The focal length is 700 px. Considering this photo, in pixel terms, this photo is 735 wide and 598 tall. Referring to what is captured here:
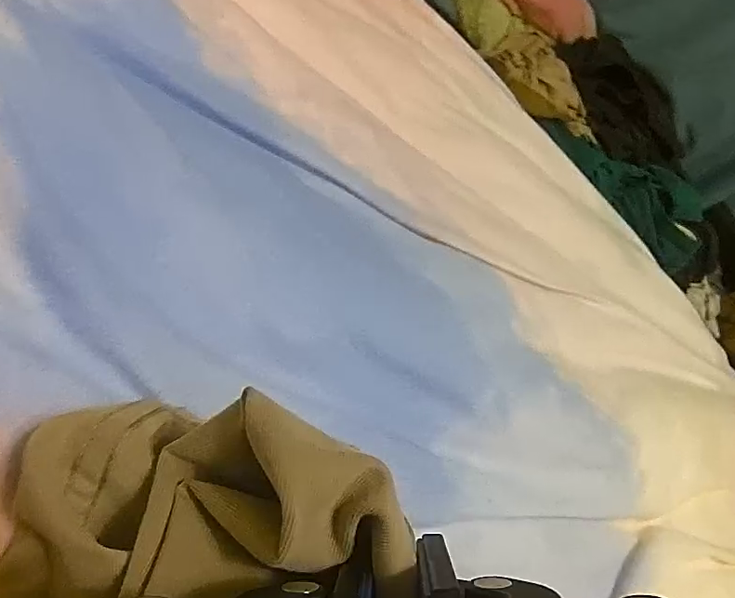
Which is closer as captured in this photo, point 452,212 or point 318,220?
point 318,220

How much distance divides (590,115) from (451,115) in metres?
0.907

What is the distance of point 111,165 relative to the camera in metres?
0.222

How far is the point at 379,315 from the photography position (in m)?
0.272

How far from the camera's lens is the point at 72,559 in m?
0.128

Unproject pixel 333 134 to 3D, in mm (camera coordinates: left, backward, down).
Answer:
(17, -324, -79)

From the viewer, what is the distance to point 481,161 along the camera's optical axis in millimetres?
406

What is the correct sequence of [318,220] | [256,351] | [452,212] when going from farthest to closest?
[452,212]
[318,220]
[256,351]

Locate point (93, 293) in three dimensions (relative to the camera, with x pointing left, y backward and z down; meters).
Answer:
(0.081, -0.194, -0.003)

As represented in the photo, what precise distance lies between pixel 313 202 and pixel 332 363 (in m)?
0.078

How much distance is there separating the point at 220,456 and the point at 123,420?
31 mm

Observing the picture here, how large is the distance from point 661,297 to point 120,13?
45.9 cm

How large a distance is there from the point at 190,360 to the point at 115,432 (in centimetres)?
5.5

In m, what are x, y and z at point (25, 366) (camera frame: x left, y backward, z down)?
(0.091, -0.167, 0.016)

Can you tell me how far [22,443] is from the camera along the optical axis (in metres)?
0.155

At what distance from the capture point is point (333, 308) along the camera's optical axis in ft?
0.843

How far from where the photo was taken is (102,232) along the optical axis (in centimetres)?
20.7

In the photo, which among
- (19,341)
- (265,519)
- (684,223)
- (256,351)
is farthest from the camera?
(684,223)

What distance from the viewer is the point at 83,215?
0.205m

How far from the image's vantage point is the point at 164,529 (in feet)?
0.427

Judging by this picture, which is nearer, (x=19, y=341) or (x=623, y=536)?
(x=19, y=341)

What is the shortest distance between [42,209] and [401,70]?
262 mm

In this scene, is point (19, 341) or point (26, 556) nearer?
point (26, 556)
